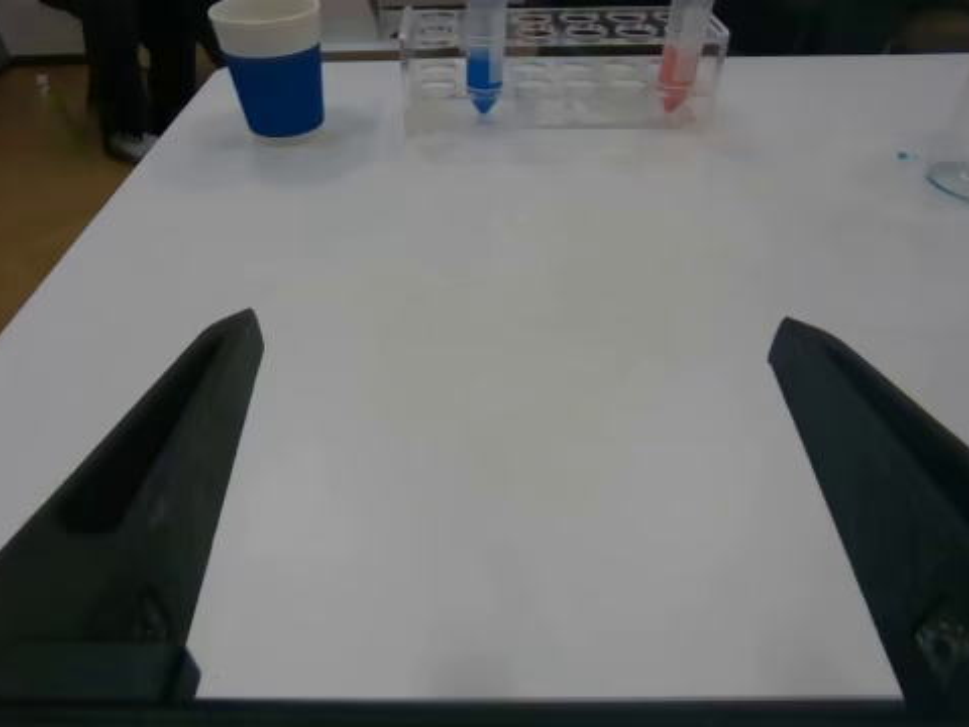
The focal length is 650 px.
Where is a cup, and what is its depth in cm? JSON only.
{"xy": [271, 79], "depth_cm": 46.0}
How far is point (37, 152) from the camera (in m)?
2.126
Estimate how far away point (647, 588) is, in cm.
23.4
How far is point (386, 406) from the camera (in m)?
0.300
